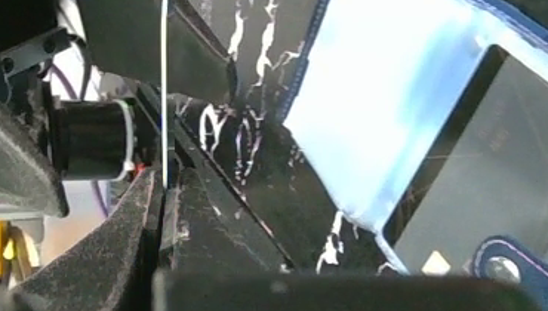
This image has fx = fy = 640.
Tell me which of the point at <427, 105> and the point at <22, 237> is more distant from the lens. Answer in JSON.
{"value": "point at <22, 237>"}
Tell me which of the point at <544, 299> and the point at <448, 144> is more distant from the lens. Answer in JSON.
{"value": "point at <448, 144>"}
Tell me which of the point at <230, 129> and the point at <71, 157> is more distant from the lens. Answer in JSON.
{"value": "point at <71, 157>"}
From the point at <448, 144>, how far is the point at <22, 237>? [inches] Answer in JSON.
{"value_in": 30.4}
